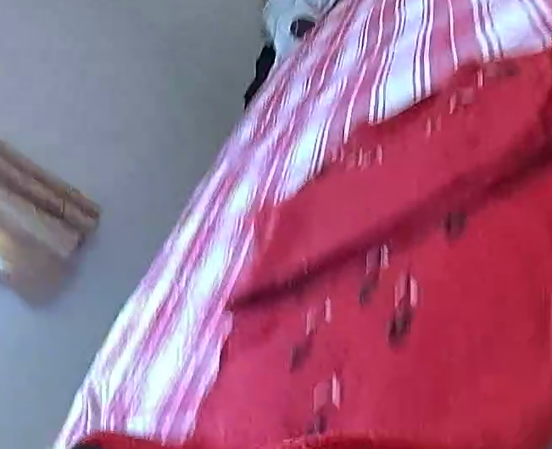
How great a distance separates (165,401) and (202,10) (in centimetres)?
199.2

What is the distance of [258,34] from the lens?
2157 millimetres

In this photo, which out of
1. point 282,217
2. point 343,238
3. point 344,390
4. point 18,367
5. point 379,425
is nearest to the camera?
point 379,425

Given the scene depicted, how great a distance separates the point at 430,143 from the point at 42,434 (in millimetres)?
1544

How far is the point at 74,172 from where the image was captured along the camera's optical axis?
1.848 m

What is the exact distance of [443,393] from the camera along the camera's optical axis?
244mm

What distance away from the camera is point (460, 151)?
1.266 feet

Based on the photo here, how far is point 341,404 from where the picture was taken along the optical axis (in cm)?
30.8

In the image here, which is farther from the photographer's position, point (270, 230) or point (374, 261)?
point (270, 230)

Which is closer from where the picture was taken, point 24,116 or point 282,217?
point 282,217

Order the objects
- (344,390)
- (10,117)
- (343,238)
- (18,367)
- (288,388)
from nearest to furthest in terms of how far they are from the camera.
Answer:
1. (344,390)
2. (288,388)
3. (343,238)
4. (18,367)
5. (10,117)

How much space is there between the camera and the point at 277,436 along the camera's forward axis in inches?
13.24

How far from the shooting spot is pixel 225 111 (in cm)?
242.4

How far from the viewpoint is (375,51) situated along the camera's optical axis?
0.849m

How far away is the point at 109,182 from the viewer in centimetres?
191.4

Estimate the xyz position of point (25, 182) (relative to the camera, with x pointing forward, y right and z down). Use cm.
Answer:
(163.9, -84.6, -17.6)

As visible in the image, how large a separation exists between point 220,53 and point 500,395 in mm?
2261

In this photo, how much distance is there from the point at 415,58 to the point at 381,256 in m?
0.353

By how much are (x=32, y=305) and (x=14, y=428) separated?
0.415 metres

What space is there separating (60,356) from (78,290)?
23.8cm

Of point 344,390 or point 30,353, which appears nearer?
point 344,390

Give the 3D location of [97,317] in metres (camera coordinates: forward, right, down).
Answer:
(1.719, -0.618, 0.306)

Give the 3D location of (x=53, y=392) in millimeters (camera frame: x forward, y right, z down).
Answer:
(1542, -735, 529)
